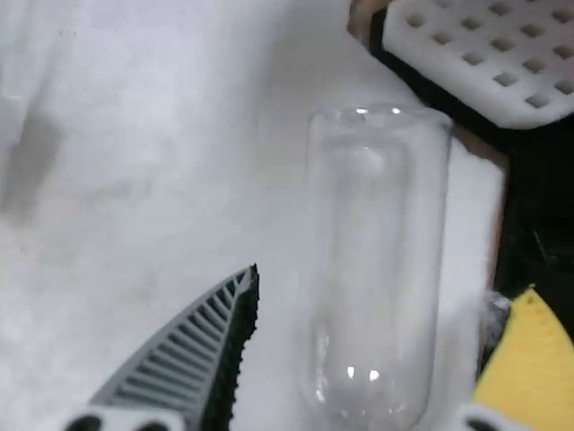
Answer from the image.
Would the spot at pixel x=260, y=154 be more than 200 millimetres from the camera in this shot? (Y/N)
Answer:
N
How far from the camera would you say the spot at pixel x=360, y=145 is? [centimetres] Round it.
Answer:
15 centimetres
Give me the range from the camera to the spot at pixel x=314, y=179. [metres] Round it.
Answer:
0.15 metres
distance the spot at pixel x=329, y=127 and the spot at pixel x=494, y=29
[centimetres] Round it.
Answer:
6 centimetres
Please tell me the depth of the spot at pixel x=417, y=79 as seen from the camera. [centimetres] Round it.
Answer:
14 centimetres
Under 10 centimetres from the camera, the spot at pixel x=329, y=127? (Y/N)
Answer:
N
